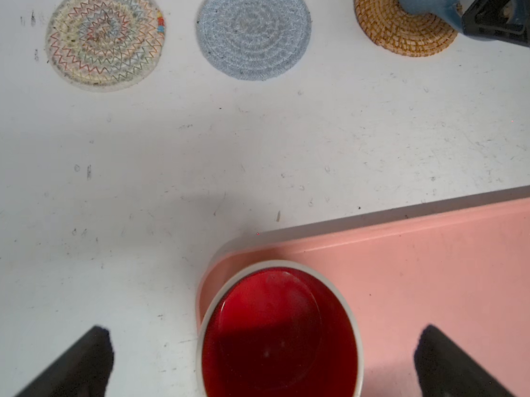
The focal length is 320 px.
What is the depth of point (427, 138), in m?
0.285
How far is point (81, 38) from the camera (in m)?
0.286
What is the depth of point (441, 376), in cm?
8.2
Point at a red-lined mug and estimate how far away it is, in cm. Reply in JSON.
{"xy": [280, 361], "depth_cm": 22.4}
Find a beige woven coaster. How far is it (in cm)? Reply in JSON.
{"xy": [416, 36], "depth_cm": 30.6}
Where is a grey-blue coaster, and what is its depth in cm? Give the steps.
Pixel: (255, 16)
Edge pixels: (197, 18), (308, 39)
Span in pixels = √((308 − 197)² + (39 − 18)²) = 113 px
Real span ≈ 10.6 cm
Distance = focal length × real span ÷ span in pixels = 320 × 10.6 ÷ 113 = 30.0 cm
